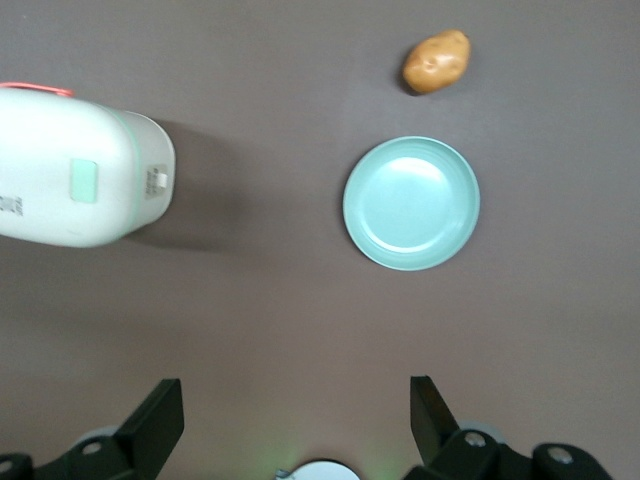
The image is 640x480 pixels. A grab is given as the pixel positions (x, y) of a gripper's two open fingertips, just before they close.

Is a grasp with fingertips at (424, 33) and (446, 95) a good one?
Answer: Yes

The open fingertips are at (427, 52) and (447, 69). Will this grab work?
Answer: No

